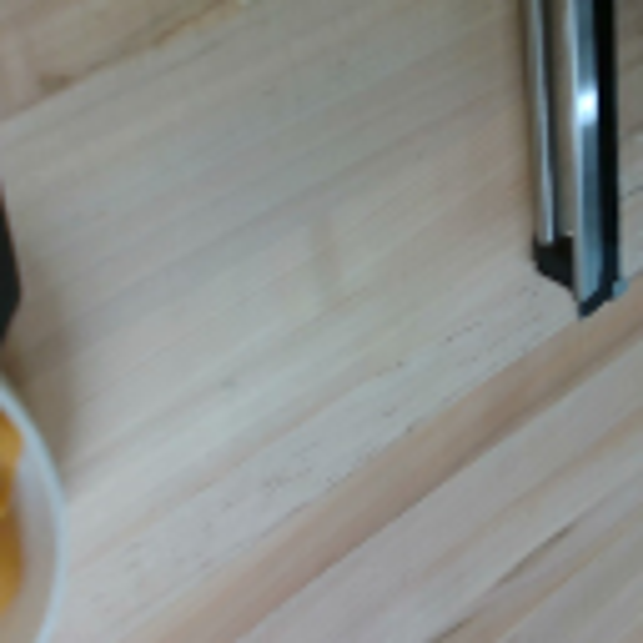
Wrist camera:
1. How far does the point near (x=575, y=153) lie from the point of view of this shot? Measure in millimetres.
That's 294 mm.
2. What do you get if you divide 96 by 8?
Dividing 96 by 8 gives 12.
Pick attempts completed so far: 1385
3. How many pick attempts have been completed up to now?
1385 pick attempts
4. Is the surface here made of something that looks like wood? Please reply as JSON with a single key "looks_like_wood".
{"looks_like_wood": true}
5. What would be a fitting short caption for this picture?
Pale wooden surface with objects at its edges
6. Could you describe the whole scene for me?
A blurry, close view shows a pale wooden surface with diagonal grain and a few darker streaks. A shiny metal and black object reaches in from the top right, while part of a white-rimmed container holding something orange-yellow shows at the lower left. A bit of something dark also peeks in at the left edge.
